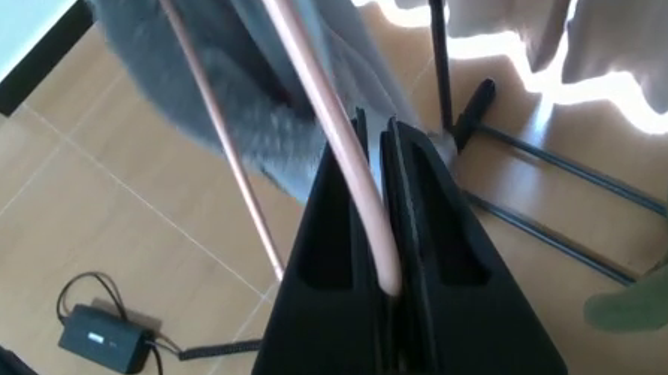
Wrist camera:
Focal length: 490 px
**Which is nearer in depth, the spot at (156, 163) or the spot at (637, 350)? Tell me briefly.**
I'd say the spot at (637, 350).

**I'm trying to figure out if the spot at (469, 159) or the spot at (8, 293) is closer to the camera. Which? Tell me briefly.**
The nearer one is the spot at (469, 159).

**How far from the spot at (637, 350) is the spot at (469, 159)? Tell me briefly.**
Close to 17.3 inches.

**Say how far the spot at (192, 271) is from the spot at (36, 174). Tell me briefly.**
23.3 inches or so.

